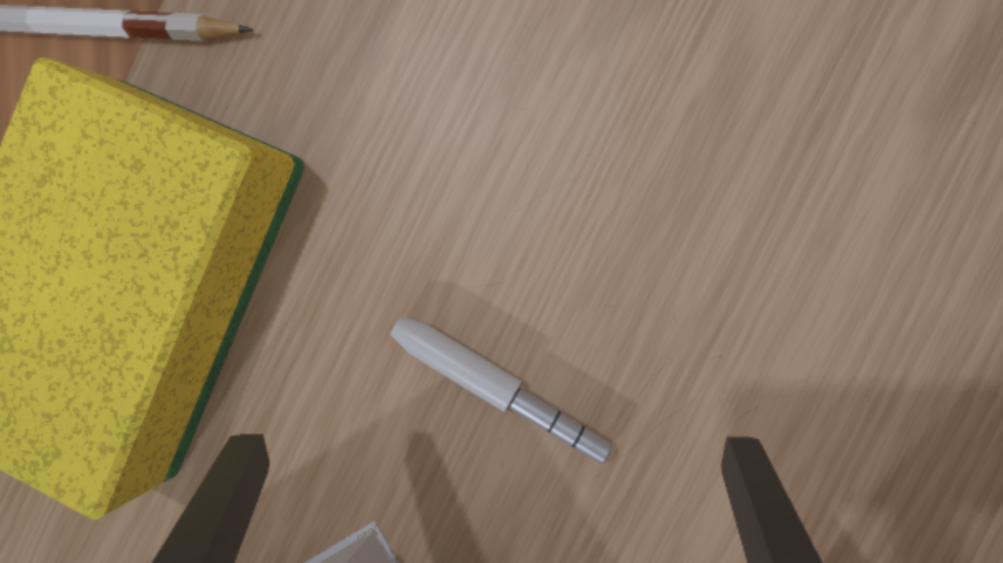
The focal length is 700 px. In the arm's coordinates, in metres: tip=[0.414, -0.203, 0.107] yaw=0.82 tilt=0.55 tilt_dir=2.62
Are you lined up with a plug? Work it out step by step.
Plug: at (495, 384)
Where the gripper would land: (530, 387)
Offset right in the picture ≈ -0.008 m
Offset up in the picture ≈ 0.003 m
Picture right, in the arm's axes = (cos(yaw), sin(yaw)) = (cos(0.82), sin(0.82)) = (0.682, 0.731)
Picture up, in the arm's axes = (-sin(yaw), cos(yaw)) = (-0.731, 0.682)
Move = offset right * picture right + offset up * picture up = -0.008 * (0.682, 0.731) + 0.003 * (-0.731, 0.682) = (-0.008, -0.004) m
Target = tip + move = (0.414, -0.203) + (-0.008, -0.004) = (0.406, -0.207) m
Distance to move = sqrt((-0.008)^2 + (-0.004)^2) = 0.009 m
Lined up (within 0.02 m)? 0.009 < 0.02, so yes
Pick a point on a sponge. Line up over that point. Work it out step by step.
Sponge: at (118, 279)
Where the gripper would land: (530, 387)
Offset right in the picture ≈ -0.102 m
Offset up in the picture ≈ 0.031 m
Picture right, in the arm's axes = (cos(yaw), sin(yaw)) = (cos(0.82), sin(0.82)) = (0.682, 0.731)
Picture up, in the arm's axes = (-sin(yaw), cos(yaw)) = (-0.731, 0.682)
Move = offset right * picture right + offset up * picture up = -0.102 * (0.682, 0.731) + 0.031 * (-0.731, 0.682) = (-0.092, -0.053) m
Target = tip + move = (0.414, -0.203) + (-0.092, -0.053) = (0.322, -0.256) m
Distance to move = sqrt((-0.092)^2 + (-0.053)^2) = 0.106 m
Lined up to begin with (within 0.02 m)? 0.106 >= 0.02, so no
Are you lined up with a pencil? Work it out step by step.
Pencil: at (111, 22)
Where the gripper would land: (530, 387)
Offset right in the picture ≈ -0.127 m
Offset up in the picture ≈ 0.106 m
Picture right, in the arm's axes = (cos(yaw), sin(yaw)) = (cos(0.82), sin(0.82)) = (0.682, 0.731)
Picture up, in the arm's axes = (-sin(yaw), cos(yaw)) = (-0.731, 0.682)
Move = offset right * picture right + offset up * picture up = -0.127 * (0.682, 0.731) + 0.106 * (-0.731, 0.682) = (-0.164, -0.021) m
Target = tip + move = (0.414, -0.203) + (-0.164, -0.021) = (0.250, -0.224) m
Distance to move = sqrt((-0.164)^2 + (-0.021)^2) = 0.165 m
Lined up (within 0.02 m)? 0.165 >= 0.02, so no
